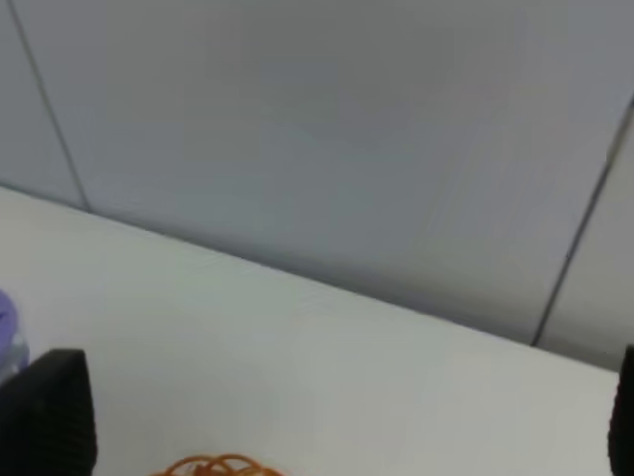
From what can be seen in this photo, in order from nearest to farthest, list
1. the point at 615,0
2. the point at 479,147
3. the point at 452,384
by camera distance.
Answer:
the point at 615,0 → the point at 479,147 → the point at 452,384

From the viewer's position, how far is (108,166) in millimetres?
584

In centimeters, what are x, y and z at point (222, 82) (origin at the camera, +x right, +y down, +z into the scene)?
(-5.9, -9.7, 45.3)

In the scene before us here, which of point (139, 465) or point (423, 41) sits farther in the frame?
point (139, 465)

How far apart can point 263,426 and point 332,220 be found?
0.150m

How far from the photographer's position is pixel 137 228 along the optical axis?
2.036ft

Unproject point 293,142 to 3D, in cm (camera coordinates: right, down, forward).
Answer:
(-1.5, -6.2, 47.0)

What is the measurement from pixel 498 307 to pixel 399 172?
0.479 feet

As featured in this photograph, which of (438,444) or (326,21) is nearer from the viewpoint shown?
(326,21)

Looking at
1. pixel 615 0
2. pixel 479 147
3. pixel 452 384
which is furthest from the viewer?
pixel 452 384

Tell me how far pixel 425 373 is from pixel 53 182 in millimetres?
359

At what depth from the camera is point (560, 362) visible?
0.525 metres

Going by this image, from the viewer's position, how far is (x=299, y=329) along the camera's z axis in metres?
0.547

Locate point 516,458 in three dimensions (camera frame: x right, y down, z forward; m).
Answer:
(0.133, 0.146, 0.484)

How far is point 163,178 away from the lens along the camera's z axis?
568 mm

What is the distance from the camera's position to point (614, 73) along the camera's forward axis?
341 millimetres

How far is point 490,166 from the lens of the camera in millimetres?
419

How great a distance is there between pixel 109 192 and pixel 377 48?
1.043 feet

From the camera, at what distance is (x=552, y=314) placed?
0.514 metres

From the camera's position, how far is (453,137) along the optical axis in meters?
0.411

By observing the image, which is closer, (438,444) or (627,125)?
(627,125)

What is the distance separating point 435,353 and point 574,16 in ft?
0.920

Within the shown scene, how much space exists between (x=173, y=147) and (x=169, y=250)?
103mm
